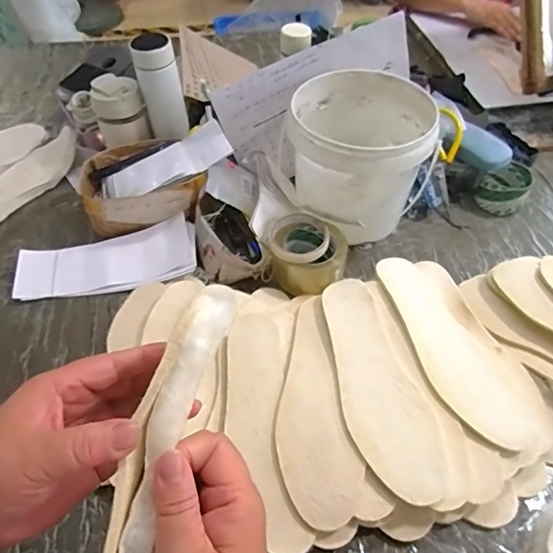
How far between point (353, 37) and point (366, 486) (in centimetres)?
62.3

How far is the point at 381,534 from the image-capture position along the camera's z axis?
0.494 m

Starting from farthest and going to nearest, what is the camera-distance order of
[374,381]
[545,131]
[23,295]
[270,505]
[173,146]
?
[545,131] > [173,146] > [23,295] > [374,381] > [270,505]

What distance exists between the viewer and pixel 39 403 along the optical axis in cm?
26.7

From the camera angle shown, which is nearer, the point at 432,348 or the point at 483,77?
the point at 432,348

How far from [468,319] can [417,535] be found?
268mm

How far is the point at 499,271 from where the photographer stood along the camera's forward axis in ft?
2.158

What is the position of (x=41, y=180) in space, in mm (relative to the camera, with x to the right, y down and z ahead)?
(-415, -171, 840)

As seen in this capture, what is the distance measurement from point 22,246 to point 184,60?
0.458m

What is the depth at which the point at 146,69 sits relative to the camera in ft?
2.387

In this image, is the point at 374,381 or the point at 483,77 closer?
the point at 374,381

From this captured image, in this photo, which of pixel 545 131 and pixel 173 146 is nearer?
pixel 173 146

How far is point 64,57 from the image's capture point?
1.130 meters

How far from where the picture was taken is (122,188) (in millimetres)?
795

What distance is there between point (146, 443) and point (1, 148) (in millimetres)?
845

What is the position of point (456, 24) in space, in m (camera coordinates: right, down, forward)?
(0.450, -0.629, 1.164)

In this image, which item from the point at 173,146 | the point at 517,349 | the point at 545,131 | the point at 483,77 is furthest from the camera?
the point at 483,77

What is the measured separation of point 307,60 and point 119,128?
372mm

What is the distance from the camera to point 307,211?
0.716 meters

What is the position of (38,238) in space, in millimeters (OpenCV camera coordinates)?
(-387, -62, 775)

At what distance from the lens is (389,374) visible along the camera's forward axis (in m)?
0.543

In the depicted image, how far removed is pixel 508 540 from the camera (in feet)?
1.617

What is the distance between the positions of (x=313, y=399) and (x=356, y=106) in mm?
487
